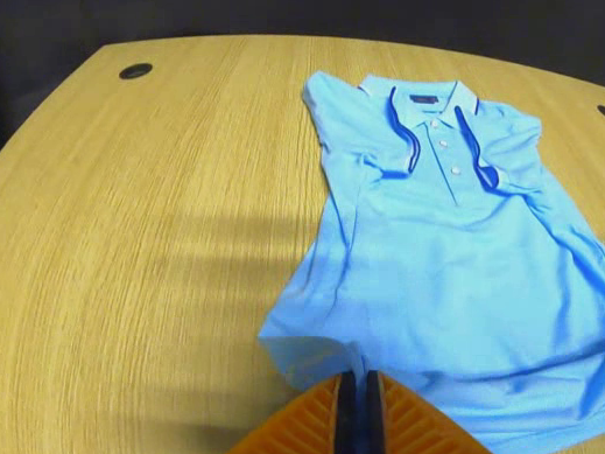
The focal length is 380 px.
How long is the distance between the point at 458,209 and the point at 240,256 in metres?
0.20

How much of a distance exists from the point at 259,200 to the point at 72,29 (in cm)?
64.0

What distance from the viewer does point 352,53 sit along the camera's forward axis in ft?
1.85

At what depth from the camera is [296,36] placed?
0.60m

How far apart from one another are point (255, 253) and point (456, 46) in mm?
573

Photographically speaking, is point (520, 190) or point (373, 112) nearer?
point (520, 190)

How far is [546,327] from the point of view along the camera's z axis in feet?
0.80

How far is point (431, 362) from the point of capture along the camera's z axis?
0.766 feet

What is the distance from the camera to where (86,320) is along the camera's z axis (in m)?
0.26

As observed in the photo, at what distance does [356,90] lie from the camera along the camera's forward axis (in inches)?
17.05

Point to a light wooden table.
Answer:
(81, 262)

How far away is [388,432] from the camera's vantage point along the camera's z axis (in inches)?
3.91

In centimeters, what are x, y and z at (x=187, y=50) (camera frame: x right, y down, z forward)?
(-21.7, -34.8, 57.4)

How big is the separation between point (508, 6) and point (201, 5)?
1.780 feet

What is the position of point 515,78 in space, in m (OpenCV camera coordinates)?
(0.375, -0.307, 0.542)

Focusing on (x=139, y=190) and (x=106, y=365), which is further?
(x=139, y=190)

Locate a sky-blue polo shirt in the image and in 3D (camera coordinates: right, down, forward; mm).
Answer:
[465, 262], at (136, 34, 289)

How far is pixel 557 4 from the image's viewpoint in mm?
411

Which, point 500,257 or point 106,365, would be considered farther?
point 500,257
